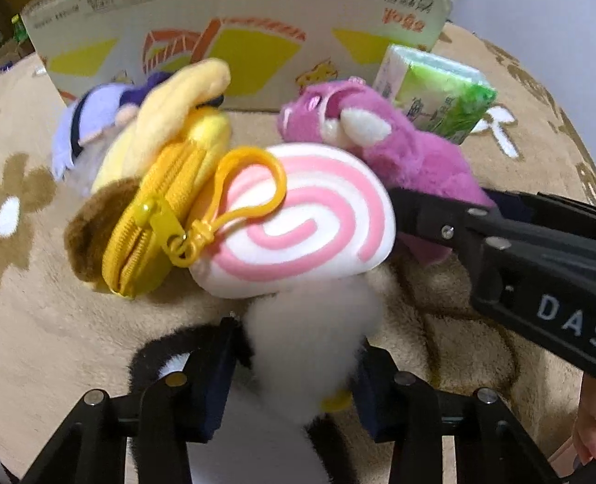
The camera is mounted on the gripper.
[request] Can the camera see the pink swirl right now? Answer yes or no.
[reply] Yes.
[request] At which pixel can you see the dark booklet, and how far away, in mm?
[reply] I can't tell, because I don't see any dark booklet.
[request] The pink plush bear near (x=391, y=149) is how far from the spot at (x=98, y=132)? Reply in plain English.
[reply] From the spot at (x=98, y=132) to the pink plush bear near (x=391, y=149) it is 131 mm.
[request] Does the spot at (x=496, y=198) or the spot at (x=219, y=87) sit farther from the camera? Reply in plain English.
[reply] Comparing the spot at (x=496, y=198) with the spot at (x=219, y=87), the object at greater depth is the spot at (x=496, y=198).
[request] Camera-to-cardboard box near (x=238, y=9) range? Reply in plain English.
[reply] From the lens, the cardboard box near (x=238, y=9) is about 102 mm away.
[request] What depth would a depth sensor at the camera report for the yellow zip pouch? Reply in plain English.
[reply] Relative to the camera, the yellow zip pouch sits at a depth of 74 mm.
